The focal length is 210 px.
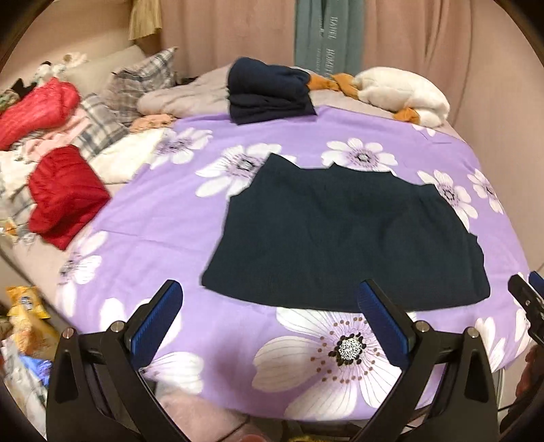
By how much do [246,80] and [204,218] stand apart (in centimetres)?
56.4

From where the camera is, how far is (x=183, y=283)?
29.9 cm

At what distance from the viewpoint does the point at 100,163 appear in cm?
50.5

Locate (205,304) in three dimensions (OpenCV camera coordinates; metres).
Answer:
(-0.098, 0.120, 0.277)

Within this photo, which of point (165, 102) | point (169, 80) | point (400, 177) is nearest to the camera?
point (400, 177)

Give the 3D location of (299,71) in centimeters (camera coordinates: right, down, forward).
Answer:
(10.7, -59.1, 65.8)

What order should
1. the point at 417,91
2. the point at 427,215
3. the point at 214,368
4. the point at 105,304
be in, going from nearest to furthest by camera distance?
the point at 214,368
the point at 105,304
the point at 427,215
the point at 417,91

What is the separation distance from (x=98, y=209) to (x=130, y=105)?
25.76 inches

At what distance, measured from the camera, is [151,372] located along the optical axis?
7.91 inches

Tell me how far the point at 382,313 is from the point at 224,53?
1613mm

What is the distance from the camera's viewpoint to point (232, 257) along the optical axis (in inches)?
12.00

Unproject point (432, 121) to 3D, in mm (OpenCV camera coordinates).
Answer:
(708, -441, 636)

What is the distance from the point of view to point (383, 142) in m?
0.623

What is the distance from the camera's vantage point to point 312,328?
25.4 centimetres

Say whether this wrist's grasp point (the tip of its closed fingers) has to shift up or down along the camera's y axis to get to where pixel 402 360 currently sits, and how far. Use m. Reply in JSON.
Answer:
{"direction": "down", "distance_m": 0.019}

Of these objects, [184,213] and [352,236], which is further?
[184,213]

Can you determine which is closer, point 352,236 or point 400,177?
point 352,236

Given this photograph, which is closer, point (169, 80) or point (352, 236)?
point (352, 236)

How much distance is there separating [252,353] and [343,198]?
32.7 cm

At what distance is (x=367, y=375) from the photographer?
201 mm

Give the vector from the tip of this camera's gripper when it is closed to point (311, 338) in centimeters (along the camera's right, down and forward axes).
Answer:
(5.3, 12.1, 11.4)

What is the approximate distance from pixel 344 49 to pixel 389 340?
1.541 meters

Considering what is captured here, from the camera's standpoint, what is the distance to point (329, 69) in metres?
1.117

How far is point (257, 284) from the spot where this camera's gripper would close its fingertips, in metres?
0.171

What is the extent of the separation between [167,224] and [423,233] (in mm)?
516

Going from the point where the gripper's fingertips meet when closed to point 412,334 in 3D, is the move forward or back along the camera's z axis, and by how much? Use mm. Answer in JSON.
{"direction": "back", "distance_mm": 72}

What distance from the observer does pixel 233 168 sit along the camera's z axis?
19.75 inches
